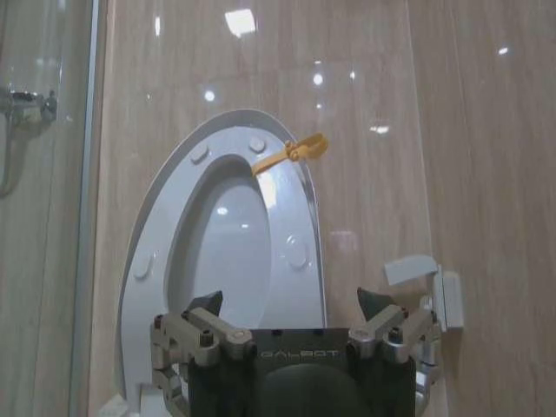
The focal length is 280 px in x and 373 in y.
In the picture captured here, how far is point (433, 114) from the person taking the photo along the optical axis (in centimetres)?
67.5

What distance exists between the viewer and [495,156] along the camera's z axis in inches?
16.69

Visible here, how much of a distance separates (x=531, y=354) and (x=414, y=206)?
41.5 cm

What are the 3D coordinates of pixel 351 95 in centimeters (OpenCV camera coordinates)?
(21.1, -26.2, 83.2)

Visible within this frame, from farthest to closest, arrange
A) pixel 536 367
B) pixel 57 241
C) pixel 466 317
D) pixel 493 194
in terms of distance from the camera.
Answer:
pixel 57 241 → pixel 466 317 → pixel 493 194 → pixel 536 367

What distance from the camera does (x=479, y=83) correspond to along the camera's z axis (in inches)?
18.30

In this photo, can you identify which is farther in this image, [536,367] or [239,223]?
[239,223]

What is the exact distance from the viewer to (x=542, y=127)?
12.89 inches

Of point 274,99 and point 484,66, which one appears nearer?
point 484,66

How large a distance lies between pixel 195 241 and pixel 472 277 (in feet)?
1.760

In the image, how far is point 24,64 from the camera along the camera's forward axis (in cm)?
101.0

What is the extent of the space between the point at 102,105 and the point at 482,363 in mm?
1195

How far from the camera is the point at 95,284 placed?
0.883m

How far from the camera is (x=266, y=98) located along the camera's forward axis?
88.3 centimetres

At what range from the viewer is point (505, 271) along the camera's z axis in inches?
16.22

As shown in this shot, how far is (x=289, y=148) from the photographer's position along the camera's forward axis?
1.783 ft

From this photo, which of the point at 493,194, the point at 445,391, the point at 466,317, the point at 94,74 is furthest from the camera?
the point at 94,74

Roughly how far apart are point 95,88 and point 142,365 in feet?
2.644

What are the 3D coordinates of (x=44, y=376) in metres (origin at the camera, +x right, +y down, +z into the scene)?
(-0.661, 0.344, 0.778)

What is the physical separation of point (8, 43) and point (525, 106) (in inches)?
59.58

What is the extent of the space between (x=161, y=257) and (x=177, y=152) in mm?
197

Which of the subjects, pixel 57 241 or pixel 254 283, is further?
pixel 57 241

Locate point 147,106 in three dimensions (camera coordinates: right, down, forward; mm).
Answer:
(-457, -275, 957)
